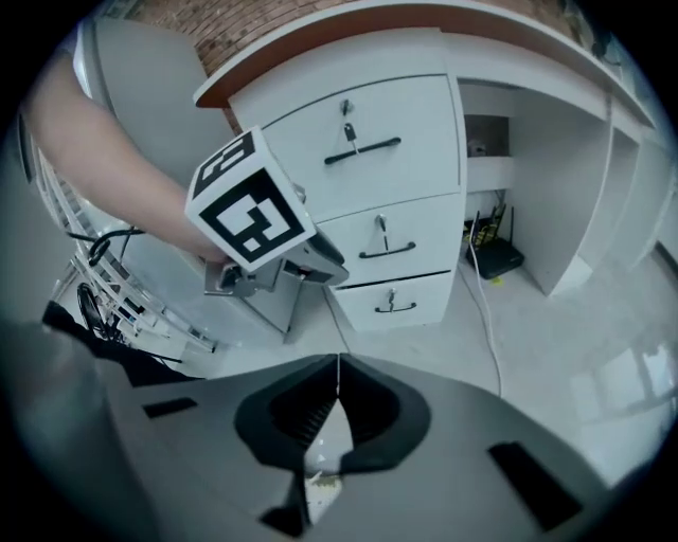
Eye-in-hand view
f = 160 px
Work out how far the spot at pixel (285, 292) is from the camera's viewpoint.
73.8 cm
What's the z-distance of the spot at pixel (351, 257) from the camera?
34.3 cm
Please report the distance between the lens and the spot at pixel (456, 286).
58.0 cm
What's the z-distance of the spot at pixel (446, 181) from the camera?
21.4 cm
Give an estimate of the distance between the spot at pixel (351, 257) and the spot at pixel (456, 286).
52.3 cm
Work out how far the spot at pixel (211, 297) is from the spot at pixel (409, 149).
61.0 cm
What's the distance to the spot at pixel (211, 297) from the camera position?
41.7 cm
